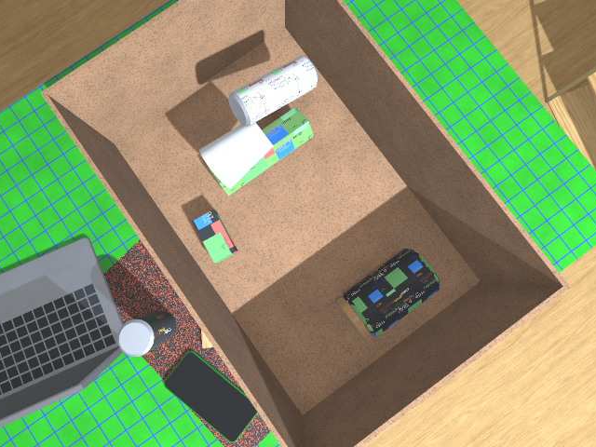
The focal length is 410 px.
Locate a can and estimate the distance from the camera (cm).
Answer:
(146, 332), 58.3 cm

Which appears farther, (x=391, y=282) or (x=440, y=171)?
(x=391, y=282)

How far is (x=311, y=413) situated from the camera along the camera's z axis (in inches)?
27.03

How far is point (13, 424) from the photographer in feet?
2.258

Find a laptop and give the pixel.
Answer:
(24, 339)

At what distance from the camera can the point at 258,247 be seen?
0.733 metres

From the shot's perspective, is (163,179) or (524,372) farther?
(524,372)

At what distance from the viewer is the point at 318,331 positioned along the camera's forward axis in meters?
0.720

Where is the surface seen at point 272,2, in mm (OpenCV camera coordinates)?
(-43, -367, 684)

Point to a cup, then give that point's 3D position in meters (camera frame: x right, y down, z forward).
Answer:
(236, 153), at (-0.093, -0.106, 0.617)

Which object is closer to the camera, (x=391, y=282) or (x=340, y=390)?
(x=391, y=282)

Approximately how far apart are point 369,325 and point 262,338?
0.192 metres

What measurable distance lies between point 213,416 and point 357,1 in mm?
801

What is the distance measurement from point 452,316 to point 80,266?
2.083 feet

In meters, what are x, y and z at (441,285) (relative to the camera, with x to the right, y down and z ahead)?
(0.252, 0.109, 0.736)

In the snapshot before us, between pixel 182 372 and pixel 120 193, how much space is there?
13.19 inches

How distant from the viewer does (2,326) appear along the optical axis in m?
0.694

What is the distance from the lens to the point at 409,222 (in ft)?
2.451

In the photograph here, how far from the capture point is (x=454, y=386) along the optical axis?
139.0cm

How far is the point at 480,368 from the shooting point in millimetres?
1399

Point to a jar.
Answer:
(388,293)
